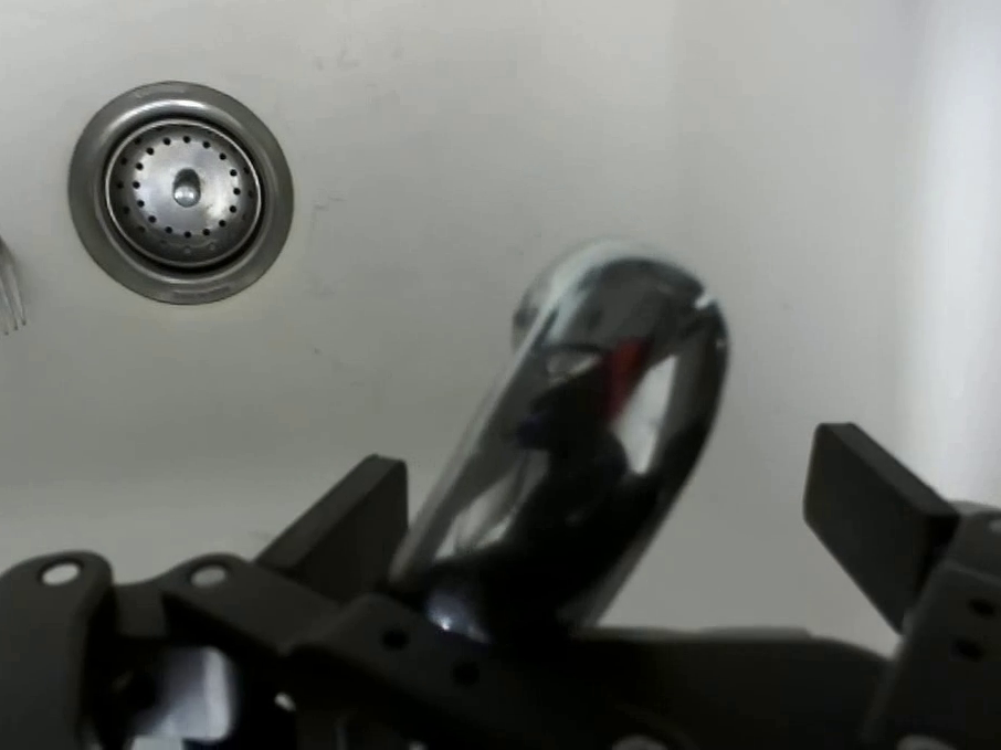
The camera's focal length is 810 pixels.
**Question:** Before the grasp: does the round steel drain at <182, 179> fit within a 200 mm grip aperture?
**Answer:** Yes

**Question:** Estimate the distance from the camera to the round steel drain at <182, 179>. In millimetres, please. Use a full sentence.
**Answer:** The round steel drain at <182, 179> appears at a camera distance of 428 mm.

